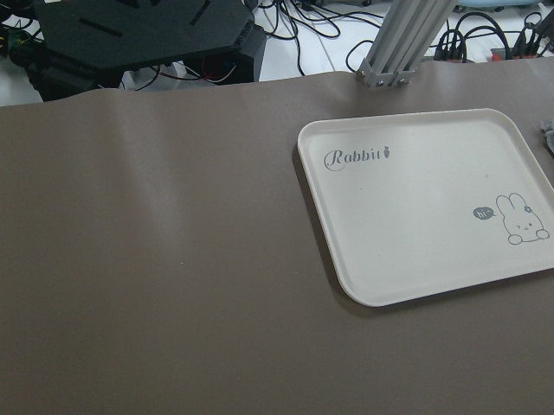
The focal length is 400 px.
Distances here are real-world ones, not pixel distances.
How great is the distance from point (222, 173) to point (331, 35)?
43.3 centimetres

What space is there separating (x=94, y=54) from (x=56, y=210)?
18.5cm

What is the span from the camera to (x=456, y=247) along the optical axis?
0.440 metres

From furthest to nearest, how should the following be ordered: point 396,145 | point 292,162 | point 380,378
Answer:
point 396,145 > point 292,162 > point 380,378

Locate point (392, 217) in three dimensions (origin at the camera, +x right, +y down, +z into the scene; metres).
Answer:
(0.126, 0.008, 0.442)

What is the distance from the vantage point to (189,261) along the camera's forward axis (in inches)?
14.90

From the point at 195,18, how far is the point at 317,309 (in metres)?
0.377

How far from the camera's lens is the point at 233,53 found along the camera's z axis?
50.2cm

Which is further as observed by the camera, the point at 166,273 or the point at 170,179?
the point at 170,179

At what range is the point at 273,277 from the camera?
0.387 meters

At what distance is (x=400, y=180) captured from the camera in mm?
467

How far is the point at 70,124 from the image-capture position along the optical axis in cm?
42.0

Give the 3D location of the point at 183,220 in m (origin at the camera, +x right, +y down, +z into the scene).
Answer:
(-0.093, 0.010, 0.396)

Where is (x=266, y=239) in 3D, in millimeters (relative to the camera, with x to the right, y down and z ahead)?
(-11, 29, 403)

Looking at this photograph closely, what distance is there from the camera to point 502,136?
1.746 ft

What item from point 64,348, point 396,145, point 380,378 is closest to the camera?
point 64,348

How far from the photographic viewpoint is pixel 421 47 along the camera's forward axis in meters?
0.483

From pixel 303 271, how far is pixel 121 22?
14.04 inches

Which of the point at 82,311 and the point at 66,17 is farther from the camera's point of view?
the point at 66,17

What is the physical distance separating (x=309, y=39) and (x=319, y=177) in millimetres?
372

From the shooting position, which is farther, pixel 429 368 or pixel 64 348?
pixel 429 368

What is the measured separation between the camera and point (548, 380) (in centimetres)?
39.1

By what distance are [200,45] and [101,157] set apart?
180 mm
